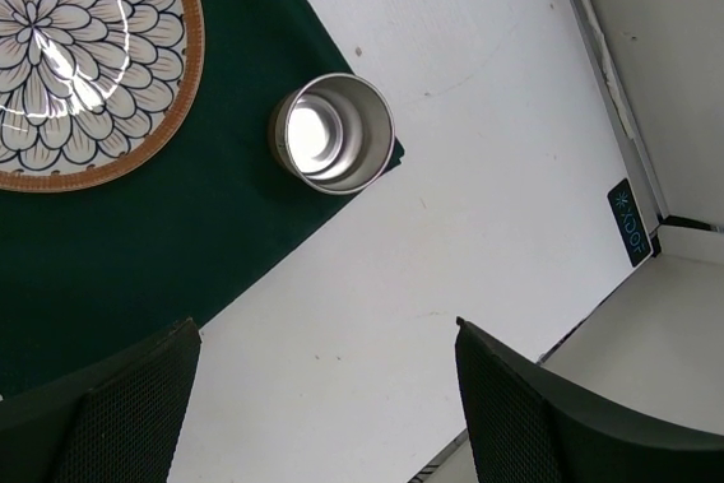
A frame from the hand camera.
[request] To get the metal cup @ 330,128 over to the dark green cloth @ 54,281, would it have to go right or left in the image?
[reply] Left.
[request] Can you confirm whether the metal cup @ 330,128 is wider than 10 cm? Yes or no?
[reply] No.
[request] Which vertical direction in the frame gets the metal cup @ 330,128 over to the dark green cloth @ 54,281?
[reply] Down.
